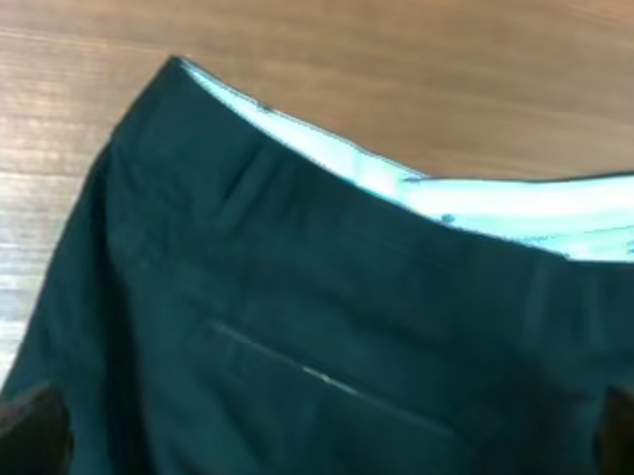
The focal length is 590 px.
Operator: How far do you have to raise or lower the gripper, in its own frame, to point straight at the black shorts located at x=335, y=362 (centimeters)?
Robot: Down 11.7 centimeters.
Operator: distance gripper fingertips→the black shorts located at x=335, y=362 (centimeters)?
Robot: Approximately 18.8 centimeters.
